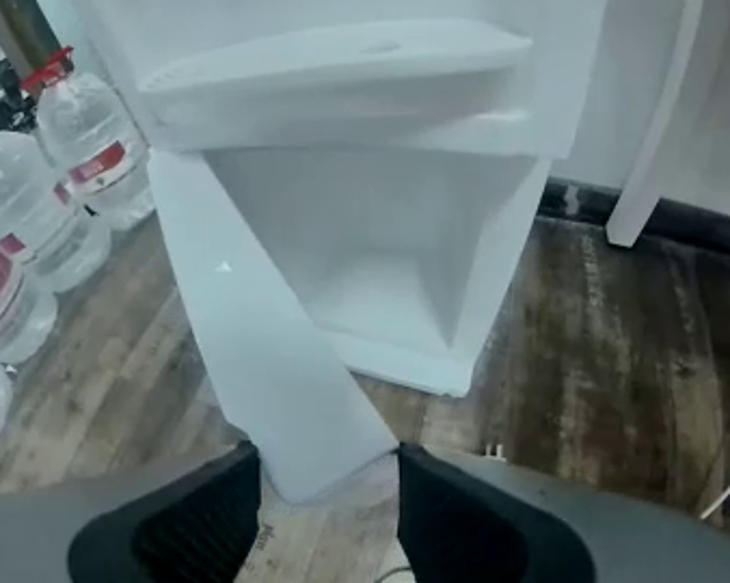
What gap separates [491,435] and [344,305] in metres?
0.284

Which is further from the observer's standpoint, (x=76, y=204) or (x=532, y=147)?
(x=76, y=204)

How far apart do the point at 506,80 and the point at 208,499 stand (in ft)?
0.607

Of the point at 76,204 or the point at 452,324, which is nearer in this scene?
the point at 452,324

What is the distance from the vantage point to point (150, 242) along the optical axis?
0.780 m

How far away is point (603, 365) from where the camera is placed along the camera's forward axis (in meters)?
0.466

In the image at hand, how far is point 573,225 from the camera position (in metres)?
0.638

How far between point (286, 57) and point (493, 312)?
0.287 meters

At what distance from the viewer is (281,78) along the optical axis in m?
0.121

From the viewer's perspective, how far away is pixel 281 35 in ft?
0.505

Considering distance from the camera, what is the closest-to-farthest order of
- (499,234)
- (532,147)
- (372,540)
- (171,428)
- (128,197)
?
(532,147) → (499,234) → (372,540) → (171,428) → (128,197)

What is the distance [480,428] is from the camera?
1.445ft

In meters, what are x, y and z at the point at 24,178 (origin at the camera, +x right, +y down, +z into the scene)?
(-0.809, -0.281, 0.517)

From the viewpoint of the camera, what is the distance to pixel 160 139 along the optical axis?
20.1 centimetres

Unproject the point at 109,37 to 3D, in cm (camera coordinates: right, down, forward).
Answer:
(-16.2, -17.0, 14.3)

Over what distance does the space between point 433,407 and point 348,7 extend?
46.7cm

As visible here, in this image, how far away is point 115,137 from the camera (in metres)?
0.682
